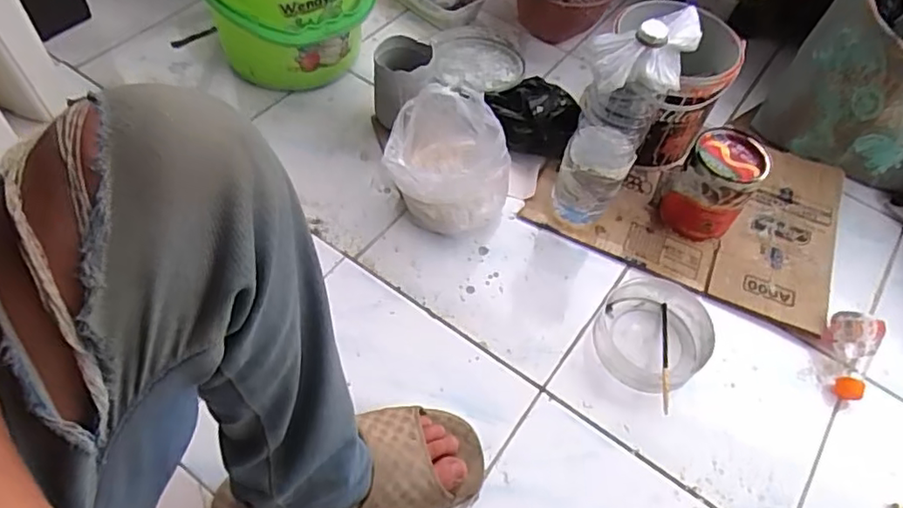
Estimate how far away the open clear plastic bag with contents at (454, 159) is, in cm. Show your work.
Edge pixels: (447, 85), (447, 235)
Physical span ≈ 20.0 cm
Span in the image = 235 − 85 = 150 px
Focal length ≈ 610 px
Distance from the camera = focal length × physical span ÷ span in the image = 610 × 20.0 ÷ 150 = 81.3 cm
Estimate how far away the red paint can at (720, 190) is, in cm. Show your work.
Edge pixels: (748, 134), (675, 233)
Physical span ≈ 17.1 cm
Span in the image = √((748 − 675)² + (233 − 134)²) = 123 px
Distance from the camera = focal length × physical span ÷ span in the image = 610 × 17.1 ÷ 123 = 84.8 cm
